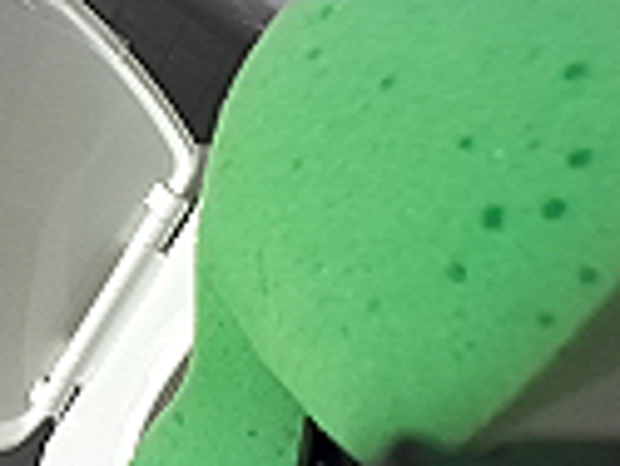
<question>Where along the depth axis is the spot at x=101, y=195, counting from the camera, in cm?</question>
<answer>The spot at x=101, y=195 has a depth from the camera of 30.1 centimetres.</answer>
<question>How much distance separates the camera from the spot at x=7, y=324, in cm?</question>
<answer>The spot at x=7, y=324 is at a depth of 30.1 centimetres.</answer>
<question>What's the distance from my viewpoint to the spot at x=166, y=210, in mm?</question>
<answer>The spot at x=166, y=210 has a depth from the camera of 303 millimetres.</answer>
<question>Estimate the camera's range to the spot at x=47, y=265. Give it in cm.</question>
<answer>Seen from the camera, the spot at x=47, y=265 lies at a depth of 30.0 centimetres.</answer>
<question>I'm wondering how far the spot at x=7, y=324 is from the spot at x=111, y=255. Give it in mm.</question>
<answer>A straight line from the spot at x=111, y=255 to the spot at x=7, y=324 would be 91 millimetres long.</answer>
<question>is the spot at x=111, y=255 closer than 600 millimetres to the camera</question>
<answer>yes</answer>
